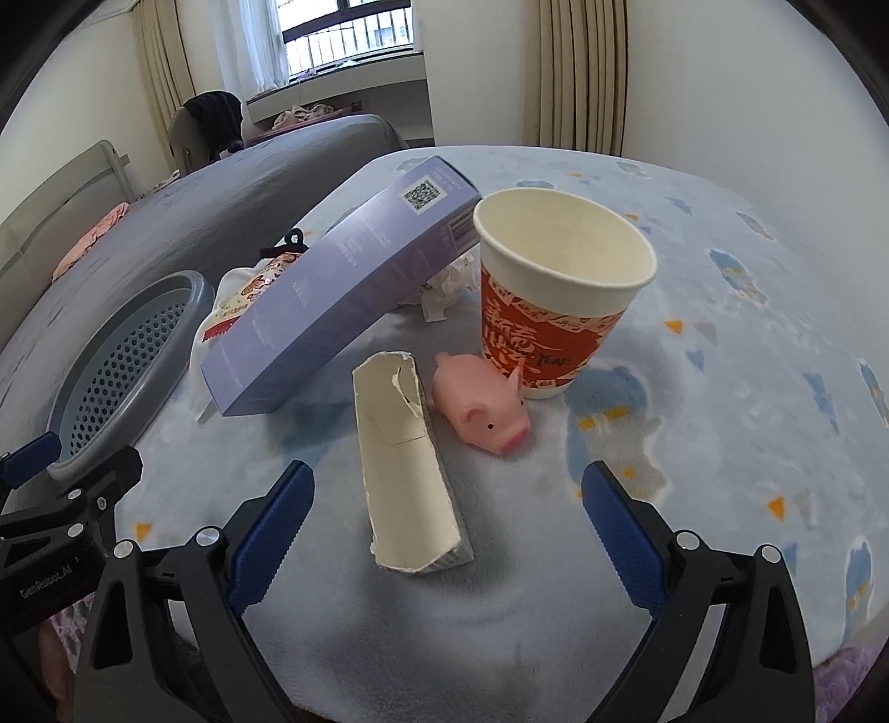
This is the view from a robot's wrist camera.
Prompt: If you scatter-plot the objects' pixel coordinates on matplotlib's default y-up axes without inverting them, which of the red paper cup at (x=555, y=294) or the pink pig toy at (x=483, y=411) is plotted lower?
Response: The red paper cup.

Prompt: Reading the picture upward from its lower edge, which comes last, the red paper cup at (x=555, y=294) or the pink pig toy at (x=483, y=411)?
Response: The red paper cup.

